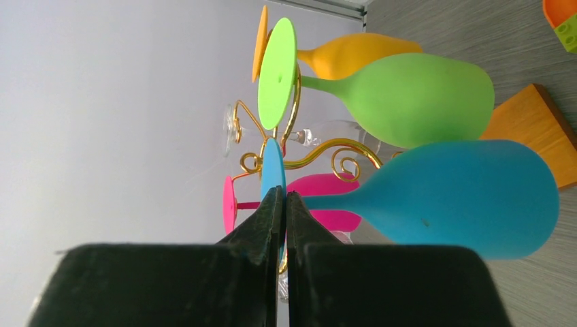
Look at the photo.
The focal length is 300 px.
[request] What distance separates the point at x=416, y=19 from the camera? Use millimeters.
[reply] 556
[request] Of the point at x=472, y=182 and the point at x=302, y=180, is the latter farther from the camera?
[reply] Yep.
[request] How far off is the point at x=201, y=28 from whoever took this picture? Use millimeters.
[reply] 654
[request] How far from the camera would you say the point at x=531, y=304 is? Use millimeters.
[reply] 349
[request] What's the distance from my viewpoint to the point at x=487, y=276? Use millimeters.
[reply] 33
